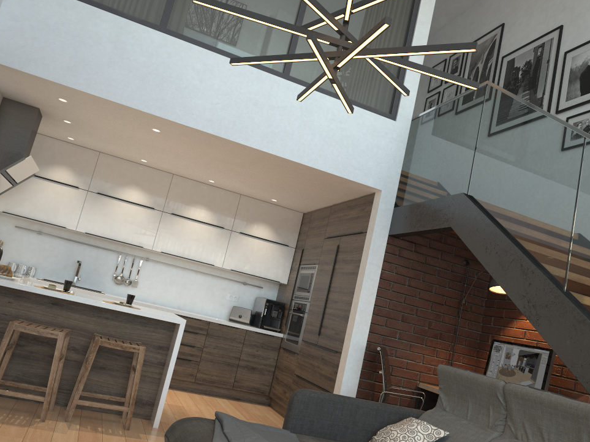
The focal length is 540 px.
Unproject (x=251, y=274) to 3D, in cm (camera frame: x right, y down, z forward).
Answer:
(-54, 66, 675)

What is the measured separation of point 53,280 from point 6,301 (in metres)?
2.19

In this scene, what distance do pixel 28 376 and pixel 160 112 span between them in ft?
7.54

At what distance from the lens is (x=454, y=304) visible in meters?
5.27

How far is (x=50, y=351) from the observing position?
4242 millimetres

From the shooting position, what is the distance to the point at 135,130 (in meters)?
5.03

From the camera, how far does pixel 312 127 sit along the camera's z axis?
4.92m

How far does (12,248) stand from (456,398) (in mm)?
5086

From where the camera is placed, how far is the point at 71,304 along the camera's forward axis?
4.32 meters

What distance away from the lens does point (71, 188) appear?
242 inches

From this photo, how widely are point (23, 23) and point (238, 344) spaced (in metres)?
3.93

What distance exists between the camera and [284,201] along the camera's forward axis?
6596 mm

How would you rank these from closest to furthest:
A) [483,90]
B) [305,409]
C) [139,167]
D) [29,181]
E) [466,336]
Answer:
[305,409] < [483,90] < [466,336] < [29,181] < [139,167]

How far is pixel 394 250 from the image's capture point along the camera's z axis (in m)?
5.10

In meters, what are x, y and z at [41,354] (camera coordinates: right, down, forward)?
(-1.96, 1.03, 4.22)

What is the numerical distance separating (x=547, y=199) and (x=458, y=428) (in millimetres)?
1499

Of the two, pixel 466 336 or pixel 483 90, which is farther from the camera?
pixel 466 336

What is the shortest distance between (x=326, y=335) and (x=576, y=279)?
281cm

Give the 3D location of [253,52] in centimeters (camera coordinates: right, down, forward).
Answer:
(-37, -151, 485)

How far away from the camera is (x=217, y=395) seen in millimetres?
6253

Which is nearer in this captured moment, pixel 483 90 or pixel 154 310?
pixel 483 90

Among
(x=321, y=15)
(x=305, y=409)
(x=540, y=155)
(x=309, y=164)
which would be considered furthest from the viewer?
(x=309, y=164)

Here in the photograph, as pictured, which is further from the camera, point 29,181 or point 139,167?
point 139,167
